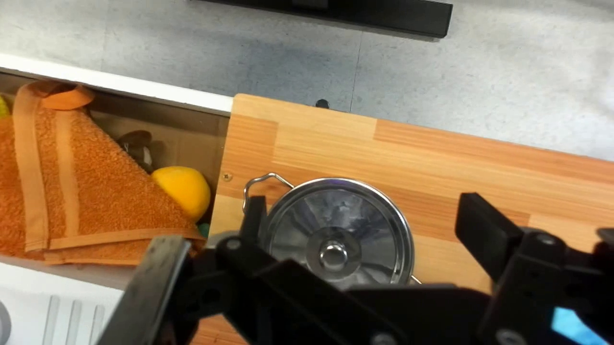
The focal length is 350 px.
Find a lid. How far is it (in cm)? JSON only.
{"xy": [337, 228], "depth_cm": 23.2}
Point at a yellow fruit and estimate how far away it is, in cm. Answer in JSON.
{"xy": [180, 180], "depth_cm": 32.4}
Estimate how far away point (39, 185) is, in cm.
29.1
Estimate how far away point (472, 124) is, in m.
0.810
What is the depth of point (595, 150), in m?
0.792
